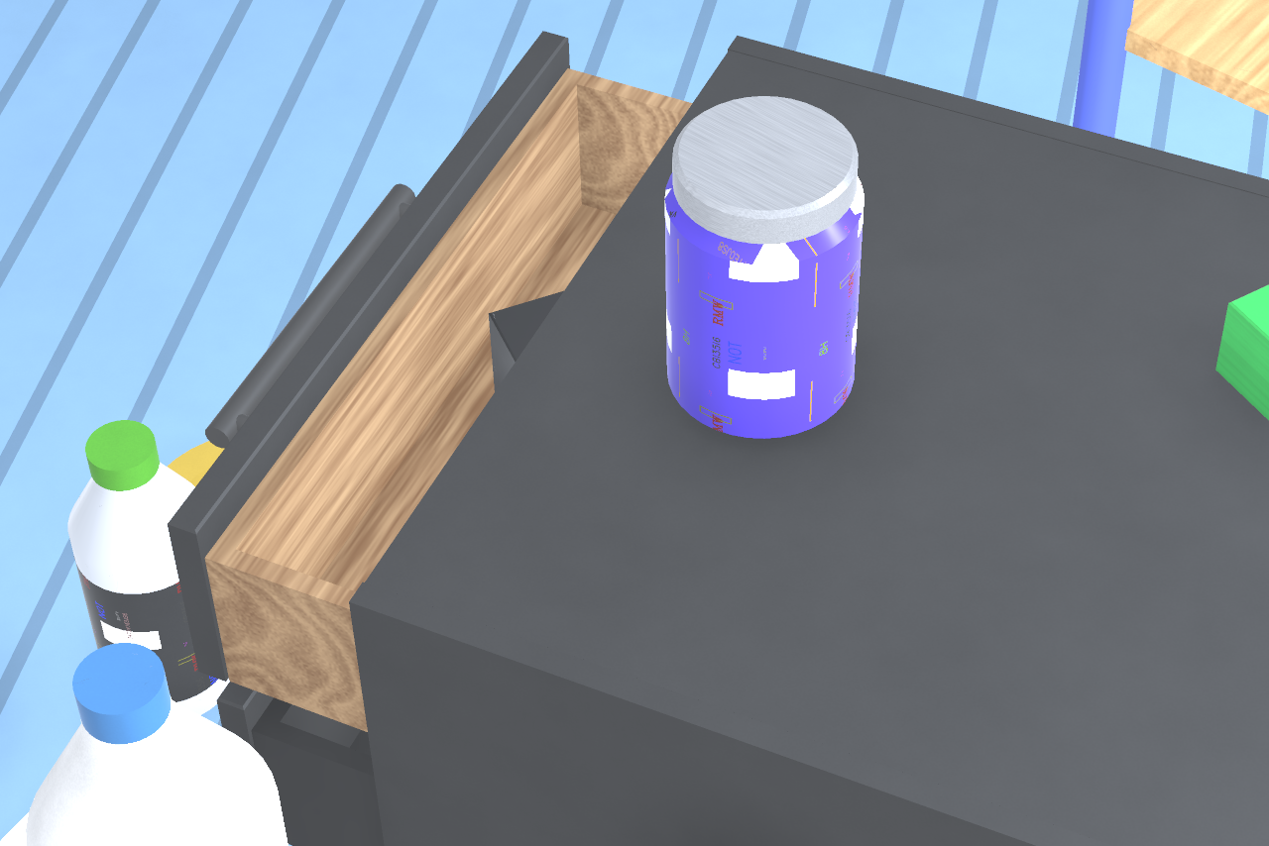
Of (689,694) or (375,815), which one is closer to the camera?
(689,694)

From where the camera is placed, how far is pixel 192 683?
1.266m

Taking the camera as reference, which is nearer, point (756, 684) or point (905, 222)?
point (756, 684)

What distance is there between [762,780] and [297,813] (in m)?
0.256

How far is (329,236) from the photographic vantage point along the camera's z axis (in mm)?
1510

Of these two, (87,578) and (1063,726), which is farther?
(87,578)

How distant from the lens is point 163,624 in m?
1.231

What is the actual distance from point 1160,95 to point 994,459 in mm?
661

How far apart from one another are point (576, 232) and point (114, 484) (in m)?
0.227

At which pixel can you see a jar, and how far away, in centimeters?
[762, 266], 91.3 centimeters

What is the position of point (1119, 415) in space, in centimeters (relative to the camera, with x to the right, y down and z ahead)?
(17.3, -0.3, 98.6)

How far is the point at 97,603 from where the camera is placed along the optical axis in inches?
48.35

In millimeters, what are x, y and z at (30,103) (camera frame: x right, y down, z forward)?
(-349, -184, 1592)

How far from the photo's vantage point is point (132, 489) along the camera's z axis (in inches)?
46.87

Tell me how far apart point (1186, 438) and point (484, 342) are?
0.314m

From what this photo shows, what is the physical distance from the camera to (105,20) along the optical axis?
5.394 feet

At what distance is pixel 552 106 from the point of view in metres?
1.152

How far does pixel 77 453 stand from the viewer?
1.401m
